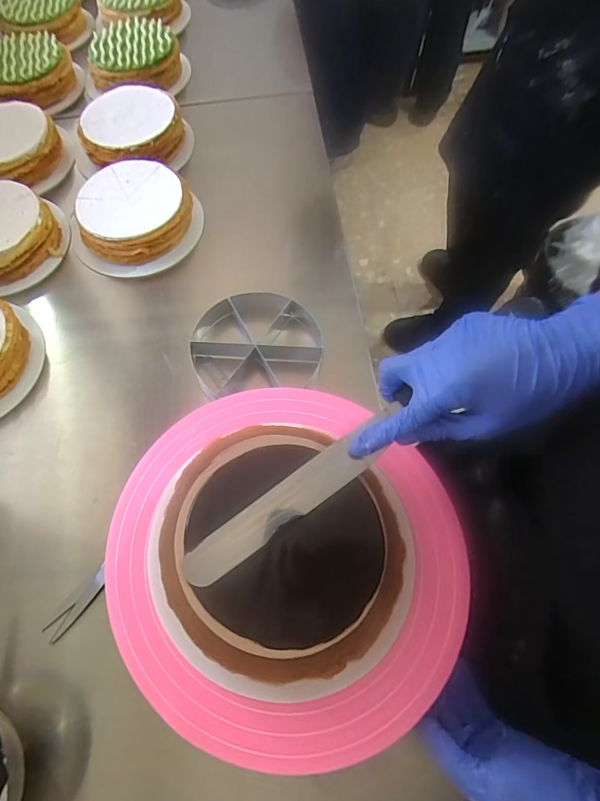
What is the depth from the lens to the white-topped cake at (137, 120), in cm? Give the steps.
Edges: (77, 128), (184, 127)
True size parallel to the image plane: about 18.9 cm
Apparent size = sqrt((184 - 77)^2 + (128 - 127)^2) = 107 px
Focal length: about 430 px
Distance from the camera = focal length * true size / apparent size = 430 * 18.9 / 107 = 76.0 cm
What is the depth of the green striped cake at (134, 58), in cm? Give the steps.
Edges: (87, 54), (181, 54)
True size parallel to the image plane: about 18.4 cm
Apparent size = 181 - 87 = 94 px
Distance from the camera = focal length * true size / apparent size = 430 * 18.4 / 94 = 84.2 cm
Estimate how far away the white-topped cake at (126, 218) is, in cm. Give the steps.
Edges: (74, 210), (192, 210)
True size parallel to the image plane: about 18.6 cm
Apparent size = 192 - 74 = 118 px
Distance from the camera = focal length * true size / apparent size = 430 * 18.6 / 118 = 67.8 cm
